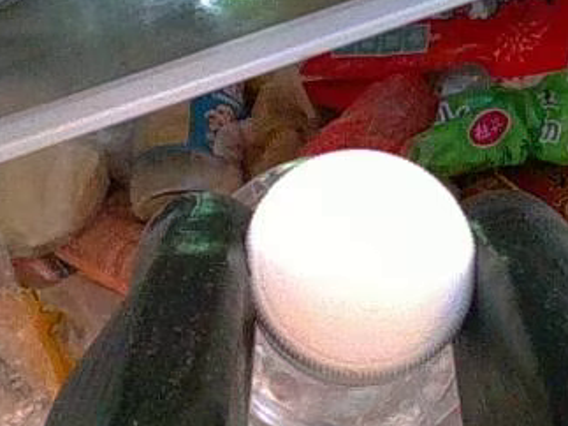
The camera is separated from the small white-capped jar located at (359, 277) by 8.1 centimetres.
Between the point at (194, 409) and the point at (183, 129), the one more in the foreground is the point at (194, 409).
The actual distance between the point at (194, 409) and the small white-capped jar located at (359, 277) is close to 2.7 centimetres.
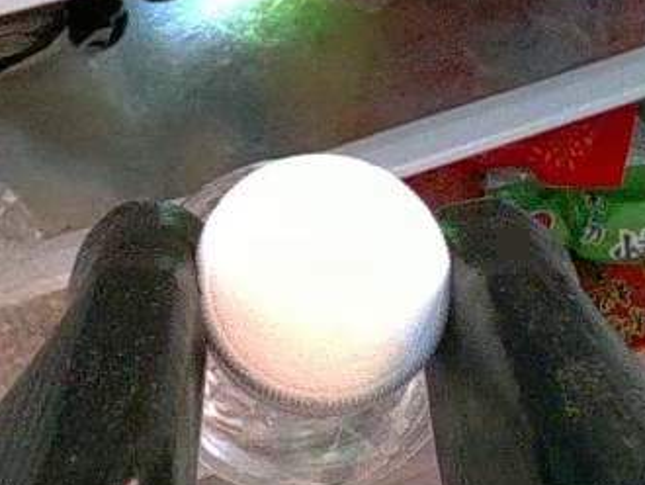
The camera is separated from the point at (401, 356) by 8.2 centimetres.
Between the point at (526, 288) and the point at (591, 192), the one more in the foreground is the point at (526, 288).
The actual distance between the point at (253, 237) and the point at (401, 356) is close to 1.9 centimetres.
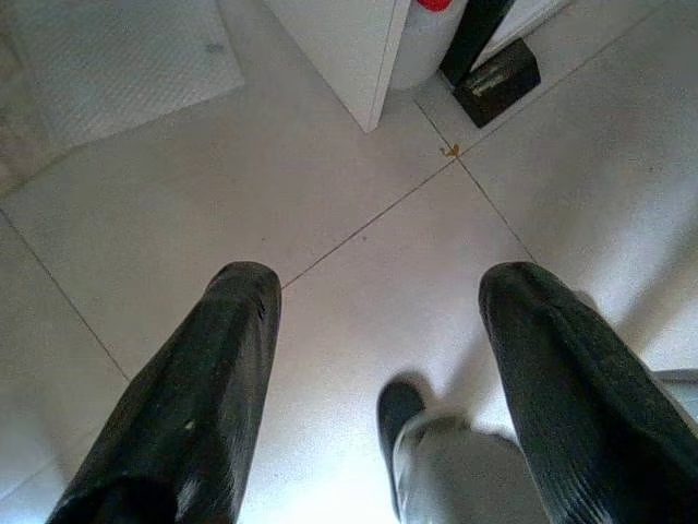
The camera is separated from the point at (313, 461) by 62.9 centimetres.
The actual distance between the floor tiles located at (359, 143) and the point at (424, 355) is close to 32.1 centimetres.
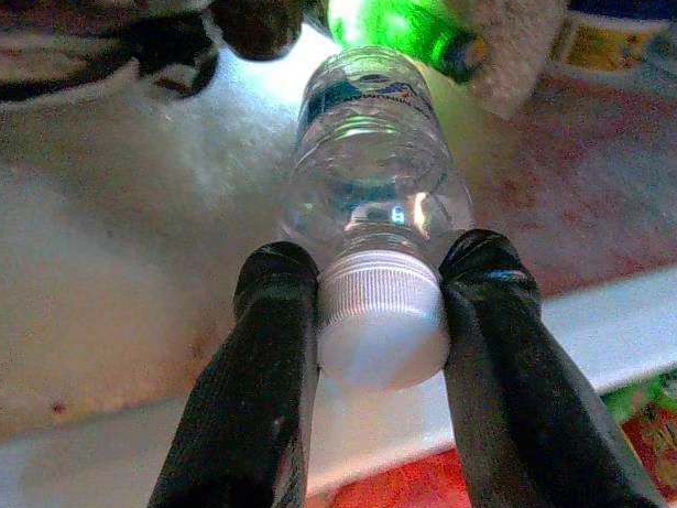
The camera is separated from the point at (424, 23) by 29.0 centimetres.
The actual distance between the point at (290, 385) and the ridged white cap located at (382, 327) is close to 2.6 centimetres.
